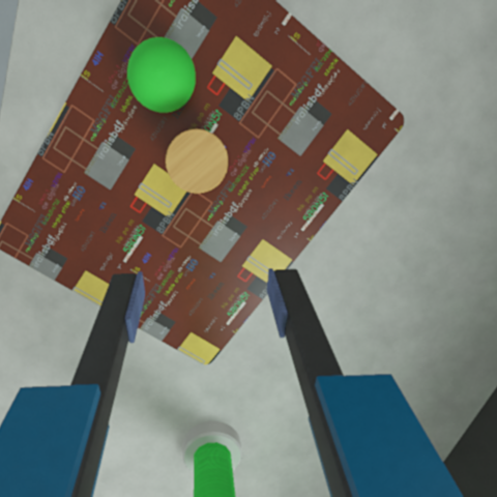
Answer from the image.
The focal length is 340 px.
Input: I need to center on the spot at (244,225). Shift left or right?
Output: right
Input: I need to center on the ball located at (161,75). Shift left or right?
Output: left
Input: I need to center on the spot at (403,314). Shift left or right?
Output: right
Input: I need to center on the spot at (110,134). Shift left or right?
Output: left
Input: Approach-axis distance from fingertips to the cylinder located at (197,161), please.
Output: ~7 in
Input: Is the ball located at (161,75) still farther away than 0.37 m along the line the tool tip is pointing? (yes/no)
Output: no
